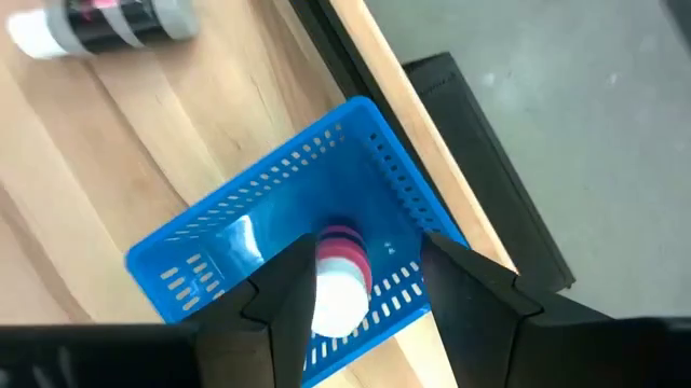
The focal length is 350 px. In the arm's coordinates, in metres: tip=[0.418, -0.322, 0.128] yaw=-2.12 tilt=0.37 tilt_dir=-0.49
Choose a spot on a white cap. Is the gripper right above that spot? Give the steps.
White cap: at (341, 306)
Where the gripper would land: (363, 221)
Gap right in the image: about -0.012 m
Gap up in the image: about -0.025 m
Image right, in the arm's axes = (cos(yaw), sin(yaw)) = (cos(-2.12), sin(-2.12)) = (-0.522, -0.853)
Image up, in the arm's axes = (-sin(yaw), cos(yaw)) = (0.853, -0.522)
Move = gap right * image right + gap up * image up = -0.012 * (-0.522, -0.853) + (-0.025) * (0.853, -0.522) = (-0.015, 0.023) m
New position = tip + move = (0.418, -0.322) + (-0.015, 0.023) = (0.403, -0.299) m
Length of the move = sqrt((-0.015)^2 + 0.023^2) = 0.027 m
Lined up (within 0.02 m)? 0.027 >= 0.02, so no
